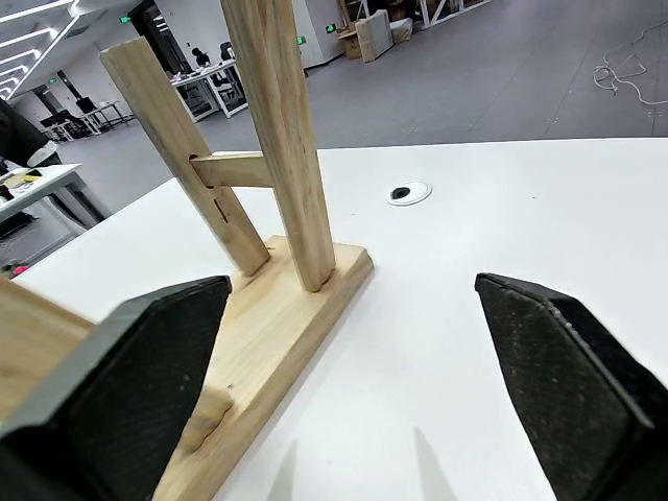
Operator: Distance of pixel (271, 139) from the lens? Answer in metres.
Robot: Estimated at 0.196m.
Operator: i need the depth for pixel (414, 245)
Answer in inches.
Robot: Approximately 13.1in.
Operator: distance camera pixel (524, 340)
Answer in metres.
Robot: That's 0.075m.
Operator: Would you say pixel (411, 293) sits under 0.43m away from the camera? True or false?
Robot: True
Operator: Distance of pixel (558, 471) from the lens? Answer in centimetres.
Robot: Pixel (558, 471) sits about 6.5cm away.
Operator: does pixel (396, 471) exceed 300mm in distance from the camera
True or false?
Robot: False
